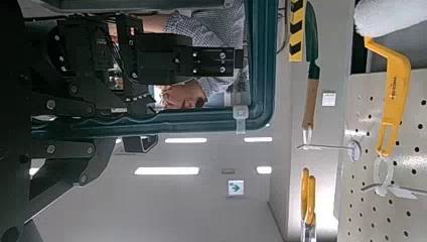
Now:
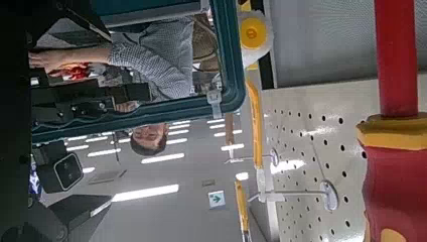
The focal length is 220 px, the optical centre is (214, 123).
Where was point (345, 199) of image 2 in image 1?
out of view
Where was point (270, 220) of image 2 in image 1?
[288, 218]
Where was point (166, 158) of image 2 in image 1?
[189, 141]
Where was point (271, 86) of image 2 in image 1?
[362, 70]
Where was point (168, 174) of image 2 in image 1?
[190, 157]
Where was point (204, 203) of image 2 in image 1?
[223, 190]
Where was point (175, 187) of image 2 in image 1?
[195, 169]
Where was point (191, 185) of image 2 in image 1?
[211, 170]
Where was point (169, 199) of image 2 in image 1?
[188, 180]
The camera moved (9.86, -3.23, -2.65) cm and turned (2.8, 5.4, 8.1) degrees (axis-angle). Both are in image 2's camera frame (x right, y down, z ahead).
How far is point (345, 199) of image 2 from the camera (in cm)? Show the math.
In image 1: out of view, so can't triangulate
Depth by eye ≈ 23.8 cm
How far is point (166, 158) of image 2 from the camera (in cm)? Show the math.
In image 1: (189, 141)
Lens distortion: small
Without the rotation = (189, 141) rotated by (-2.8, -5.4, -8.1) degrees = (171, 157)
Shift in x = 171 - 166 = 5 px, too small to triangulate
Depth by eye ≈ 359.2 cm
